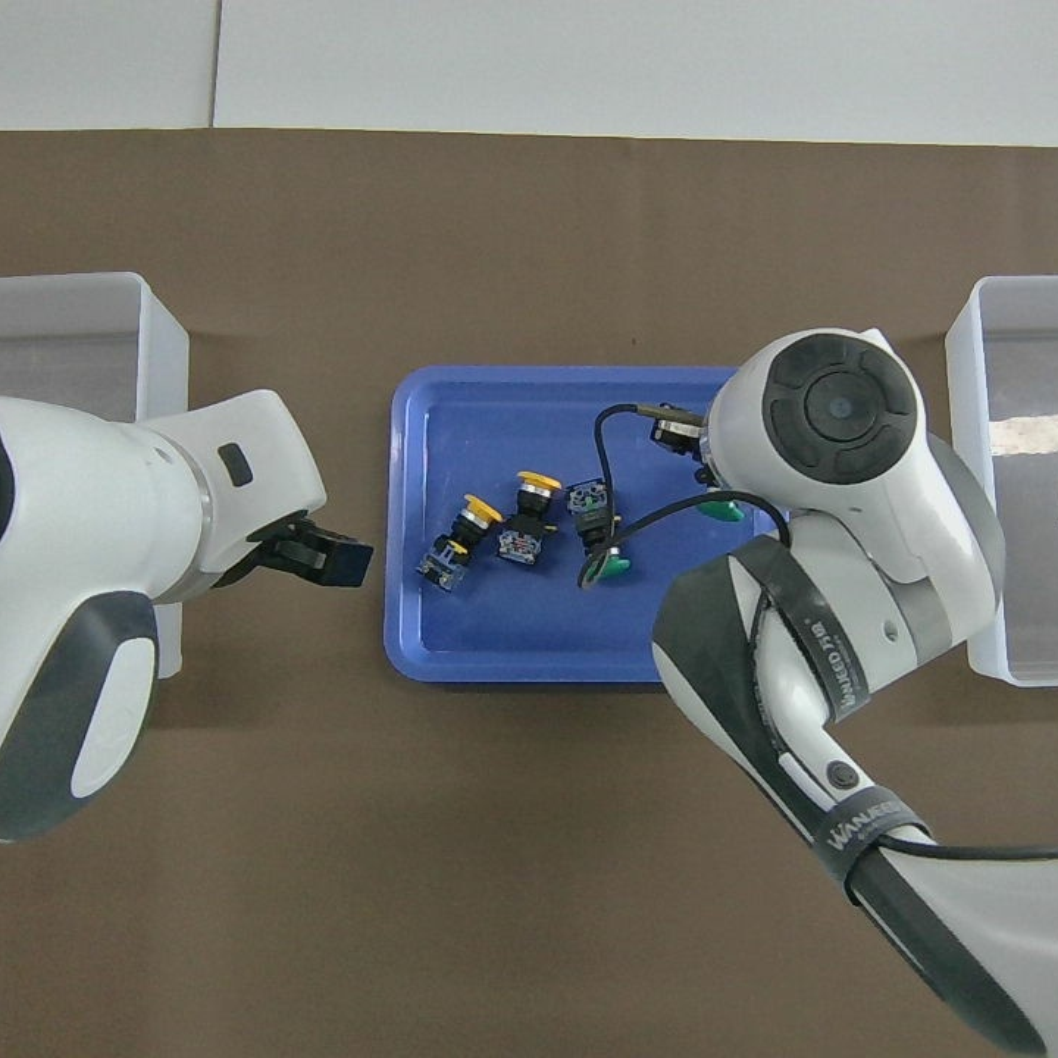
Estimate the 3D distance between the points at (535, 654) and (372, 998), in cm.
30.7
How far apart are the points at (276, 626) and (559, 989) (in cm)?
38.4
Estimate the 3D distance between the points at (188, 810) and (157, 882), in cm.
6.0
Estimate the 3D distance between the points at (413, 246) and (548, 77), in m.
0.204
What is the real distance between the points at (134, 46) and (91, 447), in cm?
73.3
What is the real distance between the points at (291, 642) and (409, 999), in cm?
31.0
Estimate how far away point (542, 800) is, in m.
0.851
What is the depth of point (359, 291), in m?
0.902
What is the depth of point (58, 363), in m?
0.893
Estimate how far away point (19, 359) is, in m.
0.893
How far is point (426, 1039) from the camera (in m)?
0.821
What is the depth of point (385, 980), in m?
0.822
